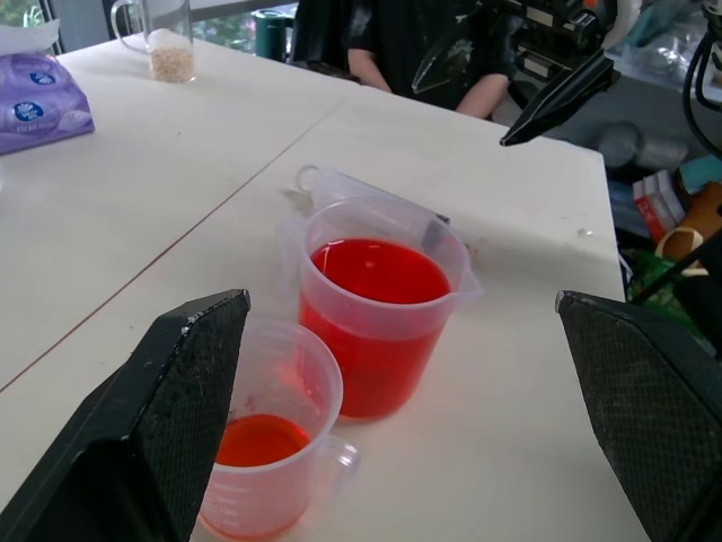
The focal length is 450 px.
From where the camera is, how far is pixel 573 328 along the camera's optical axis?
9.4 cm

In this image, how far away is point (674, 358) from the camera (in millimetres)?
66

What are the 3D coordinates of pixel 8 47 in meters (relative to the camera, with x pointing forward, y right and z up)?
(0.375, -0.304, 0.194)

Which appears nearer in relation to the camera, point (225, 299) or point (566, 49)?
point (225, 299)

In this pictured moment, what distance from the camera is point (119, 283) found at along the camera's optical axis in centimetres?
30.4

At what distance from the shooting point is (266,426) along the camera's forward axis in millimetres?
234

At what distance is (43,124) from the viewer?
417mm

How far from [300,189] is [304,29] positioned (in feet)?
3.008

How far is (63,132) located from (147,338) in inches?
18.80

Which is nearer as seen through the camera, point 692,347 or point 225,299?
point 692,347

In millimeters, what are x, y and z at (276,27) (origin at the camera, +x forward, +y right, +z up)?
(1301, -255, 731)

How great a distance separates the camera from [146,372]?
0.062 metres

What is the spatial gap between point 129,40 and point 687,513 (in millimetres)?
837

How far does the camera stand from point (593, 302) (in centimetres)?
8.6

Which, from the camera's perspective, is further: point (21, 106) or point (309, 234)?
point (21, 106)

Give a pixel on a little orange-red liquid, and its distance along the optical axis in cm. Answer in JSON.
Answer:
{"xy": [260, 438], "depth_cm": 22.9}

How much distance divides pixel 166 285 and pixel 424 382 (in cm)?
18.9

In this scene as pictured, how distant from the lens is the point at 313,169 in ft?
1.526
